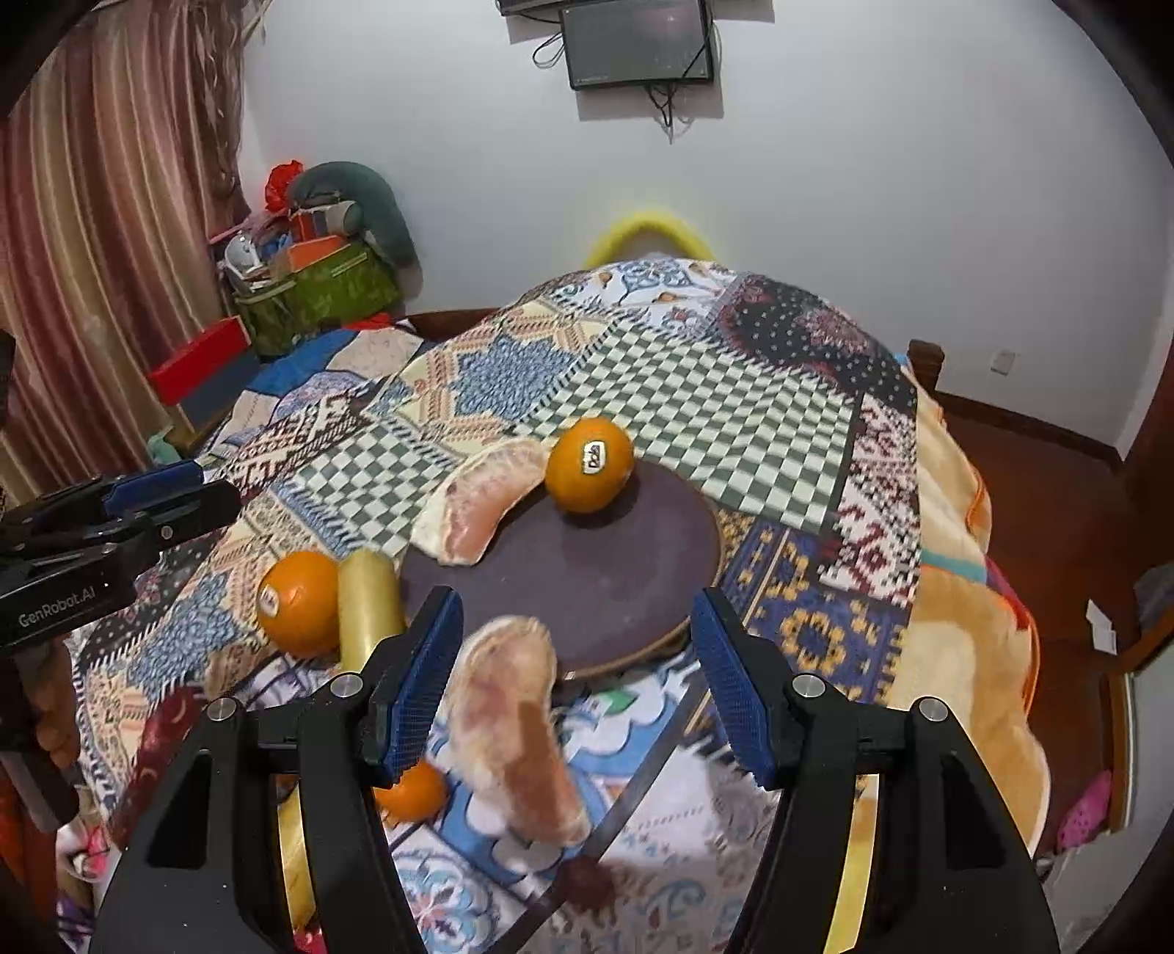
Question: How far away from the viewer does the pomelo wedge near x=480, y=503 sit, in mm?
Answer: 296mm

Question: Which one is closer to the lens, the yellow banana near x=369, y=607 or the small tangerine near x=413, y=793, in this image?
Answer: the small tangerine

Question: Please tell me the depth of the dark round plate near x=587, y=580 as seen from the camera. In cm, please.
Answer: 25.6cm

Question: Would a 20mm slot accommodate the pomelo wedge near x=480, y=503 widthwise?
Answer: no

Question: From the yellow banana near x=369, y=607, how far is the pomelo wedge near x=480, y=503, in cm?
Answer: 10.9cm

